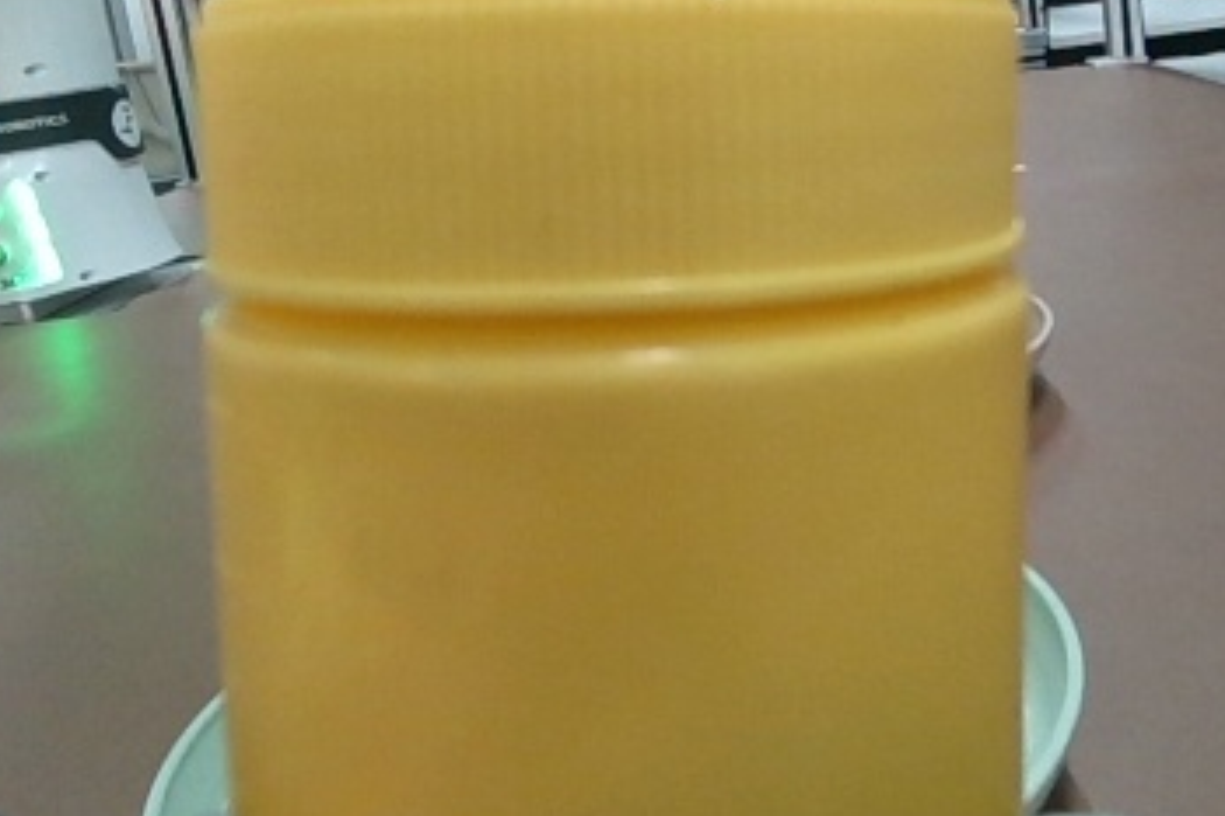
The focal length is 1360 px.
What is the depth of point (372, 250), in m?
0.08
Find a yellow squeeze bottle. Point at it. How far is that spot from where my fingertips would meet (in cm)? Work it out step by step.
Where the fingertips would meet: pixel (706, 737), depth ~ 16.4 cm
Yellow squeeze bottle: pixel (621, 379), depth ~ 8.0 cm
Ahead = object depth - fingertip depth = 8.0 - 16.4 = -8.4 cm
Right of the fingertips ~ 0.1 cm
Down from the fingertips ~ -5.2 cm
Straight-line distance = sqrt(ahead**2 + right**2 + down**2) = sqrt((-8.4)**2 + 0.1**2 + (-5.2)**2) = 9.9 cm
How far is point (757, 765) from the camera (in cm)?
8.4
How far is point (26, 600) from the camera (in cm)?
44.9
